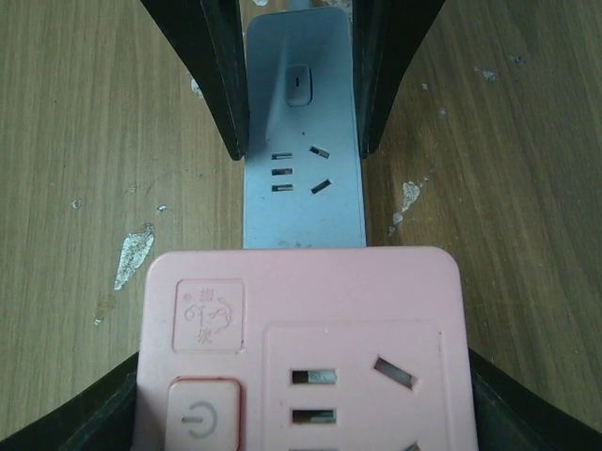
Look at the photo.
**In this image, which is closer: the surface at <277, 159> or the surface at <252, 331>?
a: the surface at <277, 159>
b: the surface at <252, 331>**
b

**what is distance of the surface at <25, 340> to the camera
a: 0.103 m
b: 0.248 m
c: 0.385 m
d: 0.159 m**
d

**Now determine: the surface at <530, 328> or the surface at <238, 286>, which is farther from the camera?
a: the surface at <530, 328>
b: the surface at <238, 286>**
a

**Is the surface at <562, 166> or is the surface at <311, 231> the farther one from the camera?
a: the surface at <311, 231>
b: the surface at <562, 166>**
b

